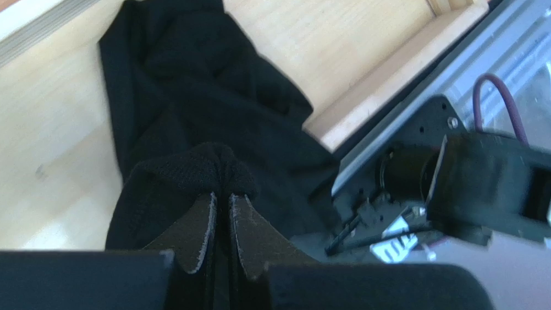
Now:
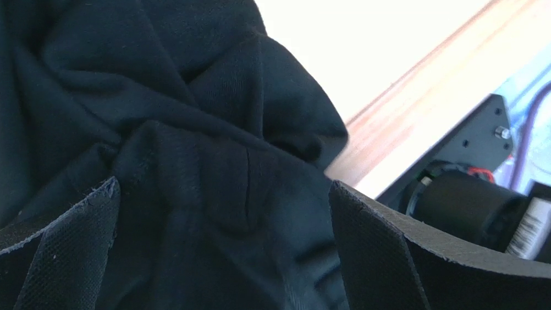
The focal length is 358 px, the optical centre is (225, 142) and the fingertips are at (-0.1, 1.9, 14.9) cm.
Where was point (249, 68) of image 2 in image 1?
[245, 69]
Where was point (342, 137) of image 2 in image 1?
[308, 107]
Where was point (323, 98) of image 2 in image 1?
[292, 87]
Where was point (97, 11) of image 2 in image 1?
[169, 44]
